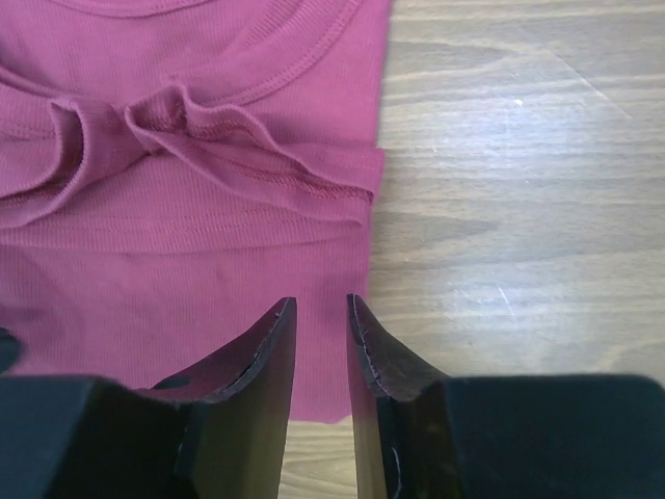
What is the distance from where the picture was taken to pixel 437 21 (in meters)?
0.17

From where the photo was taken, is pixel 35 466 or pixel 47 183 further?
pixel 47 183

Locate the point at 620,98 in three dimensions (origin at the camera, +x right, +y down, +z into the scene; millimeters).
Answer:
(119, -64, 168)

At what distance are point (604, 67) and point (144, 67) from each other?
0.20 metres

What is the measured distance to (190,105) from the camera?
16.5cm

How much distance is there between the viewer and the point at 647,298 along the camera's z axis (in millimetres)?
185

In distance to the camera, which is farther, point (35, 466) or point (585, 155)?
point (585, 155)

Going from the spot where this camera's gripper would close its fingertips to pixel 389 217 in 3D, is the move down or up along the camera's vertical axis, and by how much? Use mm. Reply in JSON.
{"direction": "up", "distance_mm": 35}

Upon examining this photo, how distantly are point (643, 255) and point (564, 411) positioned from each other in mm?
191

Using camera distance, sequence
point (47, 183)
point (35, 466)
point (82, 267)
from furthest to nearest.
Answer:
point (82, 267)
point (47, 183)
point (35, 466)

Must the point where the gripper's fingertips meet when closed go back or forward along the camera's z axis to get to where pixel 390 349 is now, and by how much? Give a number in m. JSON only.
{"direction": "back", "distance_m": 0.056}

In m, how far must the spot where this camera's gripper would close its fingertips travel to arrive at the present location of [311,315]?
0.04

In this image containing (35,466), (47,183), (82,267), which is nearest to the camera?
(35,466)

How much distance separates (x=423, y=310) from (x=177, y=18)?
174 millimetres

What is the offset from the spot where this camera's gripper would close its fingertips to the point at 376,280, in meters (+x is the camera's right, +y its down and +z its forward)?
(0.025, -0.006, 0.048)

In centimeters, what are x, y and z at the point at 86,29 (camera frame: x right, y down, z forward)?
(-11.3, -10.1, 18.4)

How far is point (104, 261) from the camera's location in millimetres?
193

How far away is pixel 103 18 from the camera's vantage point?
7.16 inches

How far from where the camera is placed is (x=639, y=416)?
0.104ft

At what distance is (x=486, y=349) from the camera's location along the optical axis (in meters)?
0.20

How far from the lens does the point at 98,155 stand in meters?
0.16

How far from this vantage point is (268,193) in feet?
0.56

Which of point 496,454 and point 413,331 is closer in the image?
point 496,454

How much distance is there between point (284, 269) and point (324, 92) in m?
0.08

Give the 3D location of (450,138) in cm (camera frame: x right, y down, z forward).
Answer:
(5.1, -5.0, 17.9)

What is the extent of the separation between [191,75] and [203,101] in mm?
12

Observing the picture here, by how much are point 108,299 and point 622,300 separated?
0.24 metres
